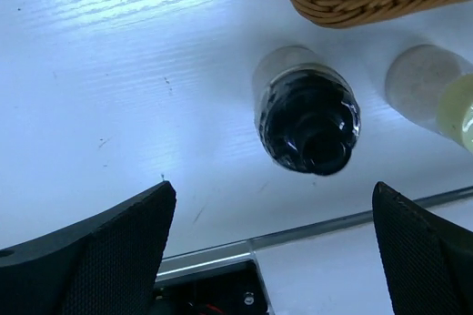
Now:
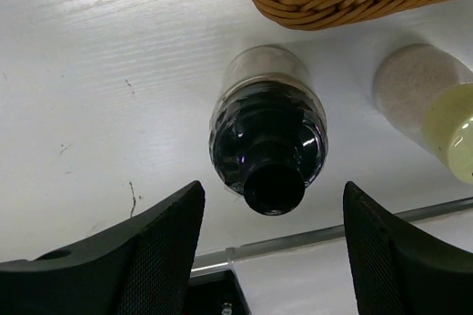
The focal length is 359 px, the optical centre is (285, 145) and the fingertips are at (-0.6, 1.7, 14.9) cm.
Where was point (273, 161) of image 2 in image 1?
[324, 129]
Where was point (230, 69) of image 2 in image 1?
[262, 66]
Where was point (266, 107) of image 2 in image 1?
[311, 89]
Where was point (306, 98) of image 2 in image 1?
[342, 83]
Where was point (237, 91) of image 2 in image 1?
[282, 78]
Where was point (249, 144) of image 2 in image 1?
[298, 120]
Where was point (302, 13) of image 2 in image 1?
[334, 13]
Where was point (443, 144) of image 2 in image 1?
[456, 122]
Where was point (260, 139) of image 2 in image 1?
[307, 115]
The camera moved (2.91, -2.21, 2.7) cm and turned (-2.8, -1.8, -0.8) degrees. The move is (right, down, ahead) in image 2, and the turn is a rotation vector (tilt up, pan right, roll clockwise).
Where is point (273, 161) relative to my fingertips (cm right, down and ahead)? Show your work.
Same point in image 1: (324, 129)
Lens distortion: small
With the camera's turn undone = (324, 129) rotated by (2.8, 1.8, 0.8) degrees = (336, 112)
Disparity in x = 336 − 273 = 63 px
Pixels from centre = 336 − 285 = 51 px
Depth = (focal length × move right − pixels from centre × move ahead) / disparity = (359 × 2.91 − 51 × 2.7) / 63 = (1044.69 − 137.7) / 63 = 906.99 / 63 = 14.4 cm
Right of the camera = (x − centre x) × depth / focal length = (273 − 285) × 14.4 / 359 = -0.5 cm
Down from the camera = (y − centre y) × depth / focal length = (161 − 145) × 14.4 / 359 = 0.6 cm
From the fingertips = (right, down, depth) − fingertips = (-0.5, 0.6, 14.4) − (-0.6, 1.7, 14.9) = (0.1, -1.1, -0.5) cm
Between the fingers? maybe
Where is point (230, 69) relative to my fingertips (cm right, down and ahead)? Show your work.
Same point in image 1: (262, 66)
Lens distortion: small
With the camera's turn undone = (262, 66) rotated by (2.8, 1.8, 0.8) degrees = (274, 47)
Disparity in x = 274 − 230 = 44 px
Pixels from centre = 274 − 285 = -11 px
Depth = (focal length × move right − pixels from centre × move ahead) / disparity = (359 × 2.91 − (-11) × 2.7) / 44 = (1044.69 − (-29.7)) / 44 = 1074.39 / 44 = 24.4 cm
Right of the camera = (x − centre x) × depth / focal length = (230 − 285) × 24.4 / 359 = -3.7 cm
Down from the camera = (y − centre y) × depth / focal length = (69 − 145) × 24.4 / 359 = -5.2 cm
From the fingertips = (right, down, depth) − fingertips = (-3.7, -5.2, 24.4) − (-0.6, 1.7, 14.9) = (-3.1, -6.9, 9.5) cm
Between the fingers? no
